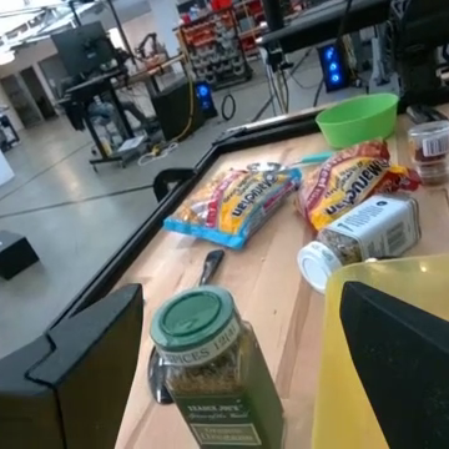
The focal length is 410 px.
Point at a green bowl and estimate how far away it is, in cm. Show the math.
Location: (358, 120)
Edges: (319, 129), (395, 111)
Size in the image = sqrt((395 - 319)^2 + (129 - 111)^2) = 78 px
True size ≈ 10.6 cm
Distance = focal length * true size / size in the image = 410 * 10.6 / 78 = 55.7 cm
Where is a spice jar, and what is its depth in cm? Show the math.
Location: (374, 231)
Edges: (299, 268), (417, 210)
Size in the image = sqrt((417 - 299)^2 + (268 - 210)^2) = 131 px
True size ≈ 11.2 cm
Distance = focal length * true size / size in the image = 410 * 11.2 / 131 = 35.1 cm
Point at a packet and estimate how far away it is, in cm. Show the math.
Location: (358, 173)
Edges: (297, 204), (391, 164)
Size in the image = sqrt((391 - 297)^2 + (204 - 164)^2) = 102 px
True size ≈ 10.0 cm
Distance = focal length * true size / size in the image = 410 * 10.0 / 102 = 40.2 cm
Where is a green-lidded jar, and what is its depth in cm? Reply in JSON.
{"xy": [220, 384], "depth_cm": 20.0}
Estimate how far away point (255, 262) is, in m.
0.424
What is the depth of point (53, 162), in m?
5.574
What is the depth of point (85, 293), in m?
0.450
